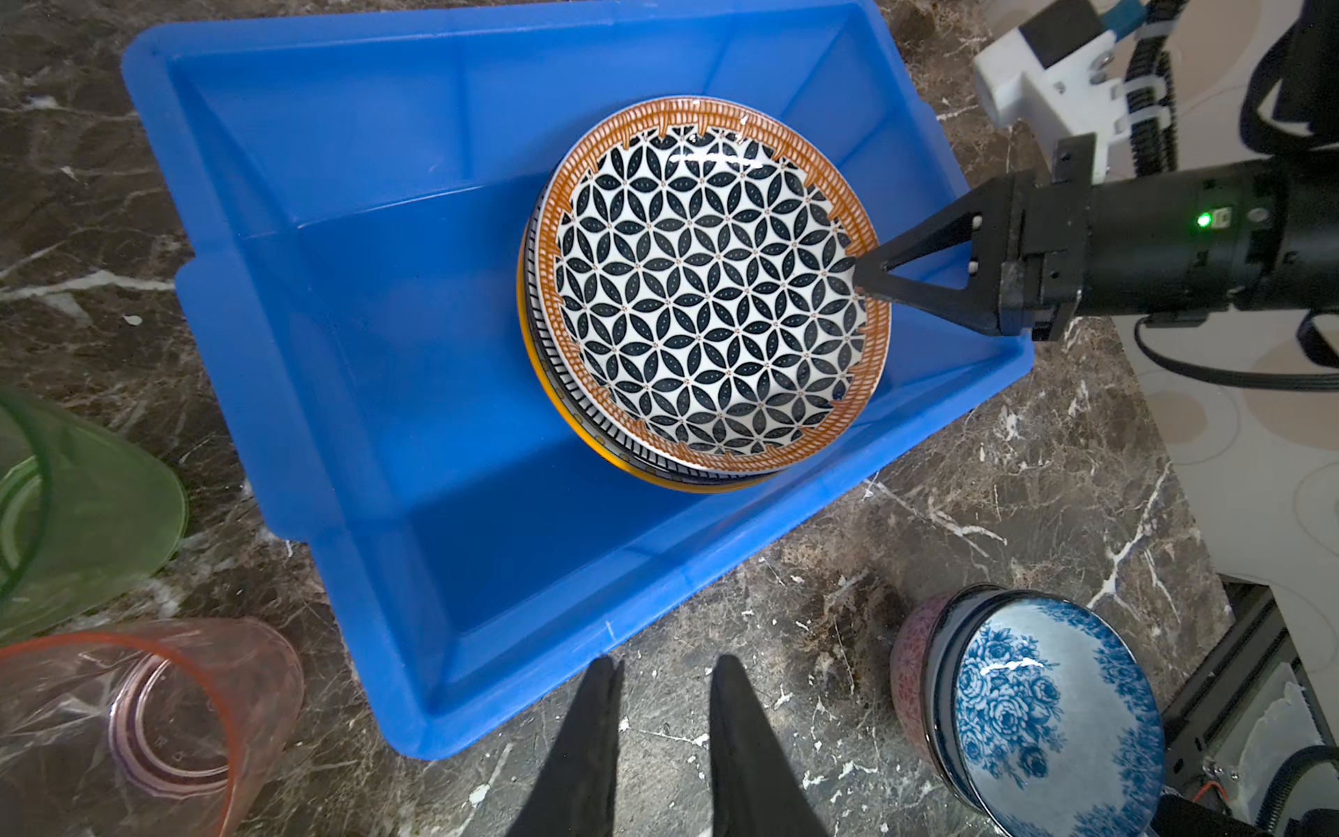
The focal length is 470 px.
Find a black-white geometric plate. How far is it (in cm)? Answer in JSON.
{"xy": [709, 305], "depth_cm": 28.1}
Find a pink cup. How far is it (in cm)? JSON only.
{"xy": [144, 716], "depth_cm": 19.3}
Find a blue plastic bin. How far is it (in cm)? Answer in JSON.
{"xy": [291, 364], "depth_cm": 15.7}
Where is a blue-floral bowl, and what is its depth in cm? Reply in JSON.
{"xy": [1051, 709], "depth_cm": 28.2}
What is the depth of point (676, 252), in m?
0.279
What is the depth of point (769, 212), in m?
0.294
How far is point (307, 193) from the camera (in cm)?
22.6
